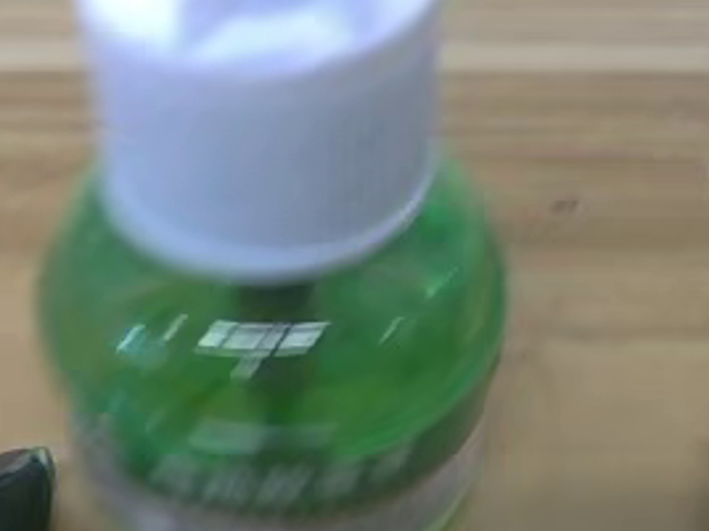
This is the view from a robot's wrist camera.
Q1. How far is the surface at (231, 93) from where the picture was taken? Report lengths in centimeters.
A1. 6.5

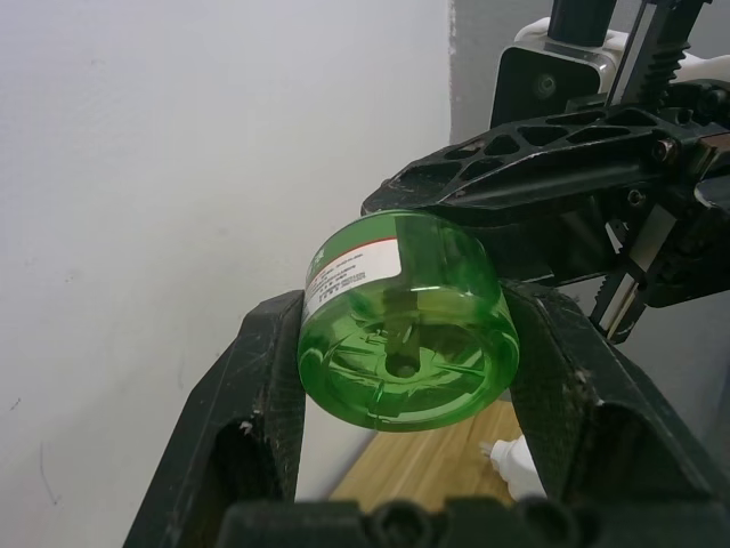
Q2. How far is the surface at (92, 383) from where the picture was taken? Report lengths in centimeters.
A2. 21.6

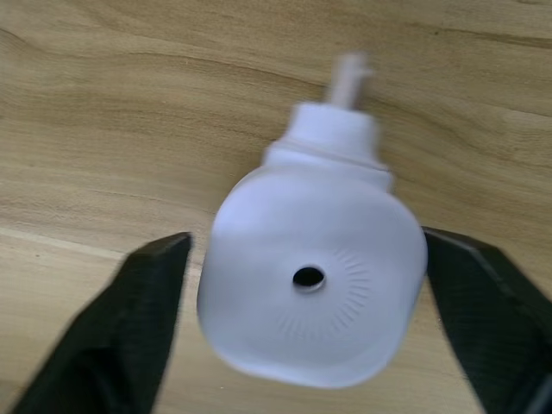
Q3. How far is the surface at (136, 254) from where the picture was taken? Report lengths in centimeters.
A3. 7.6

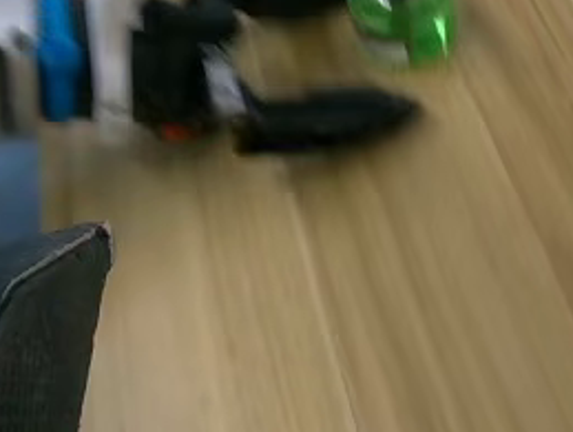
Q4. How far is the surface at (277, 408) from where the picture was taken? Report lengths in centimeters.
A4. 27.3

